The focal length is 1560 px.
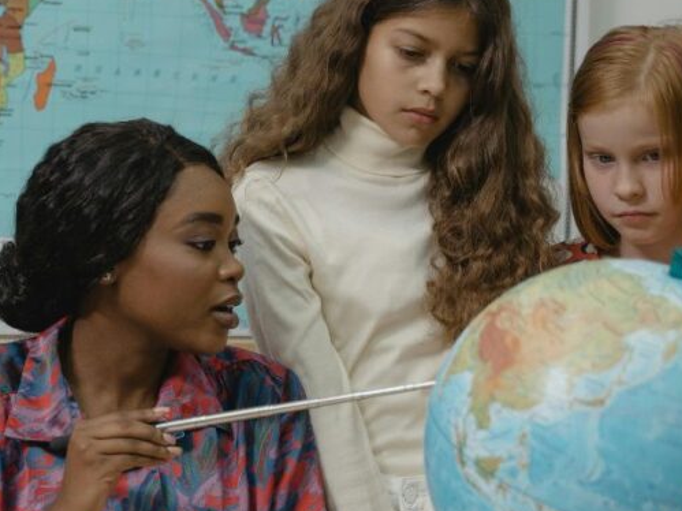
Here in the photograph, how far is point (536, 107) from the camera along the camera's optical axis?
3182 mm

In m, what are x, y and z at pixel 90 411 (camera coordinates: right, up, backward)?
(-0.29, -0.18, -1.82)

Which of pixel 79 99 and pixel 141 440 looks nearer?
pixel 141 440

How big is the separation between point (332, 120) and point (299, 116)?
50 millimetres

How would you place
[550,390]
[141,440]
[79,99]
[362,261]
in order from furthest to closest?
[79,99] → [362,261] → [141,440] → [550,390]

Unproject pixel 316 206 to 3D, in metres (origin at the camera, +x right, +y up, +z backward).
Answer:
(-0.03, 0.06, -2.06)

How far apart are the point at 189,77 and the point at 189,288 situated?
1253mm

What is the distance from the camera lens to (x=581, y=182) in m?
2.17

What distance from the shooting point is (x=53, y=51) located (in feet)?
9.43

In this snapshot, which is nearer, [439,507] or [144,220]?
[439,507]

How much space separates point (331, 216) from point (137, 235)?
339 mm

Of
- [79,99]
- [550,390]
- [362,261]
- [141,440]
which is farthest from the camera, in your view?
[79,99]

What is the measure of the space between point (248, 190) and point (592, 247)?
0.48 meters

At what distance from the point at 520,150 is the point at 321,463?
548 mm

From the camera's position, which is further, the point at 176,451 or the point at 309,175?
the point at 309,175

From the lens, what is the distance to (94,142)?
6.03 feet

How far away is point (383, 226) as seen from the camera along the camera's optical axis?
2.07 metres

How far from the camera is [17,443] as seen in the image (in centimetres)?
173

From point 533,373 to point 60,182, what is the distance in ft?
2.56

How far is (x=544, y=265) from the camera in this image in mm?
2138

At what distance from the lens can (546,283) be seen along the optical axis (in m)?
1.32

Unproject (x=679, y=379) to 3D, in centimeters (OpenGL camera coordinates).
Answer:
(26, -10, -124)

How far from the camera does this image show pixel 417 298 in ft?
6.65
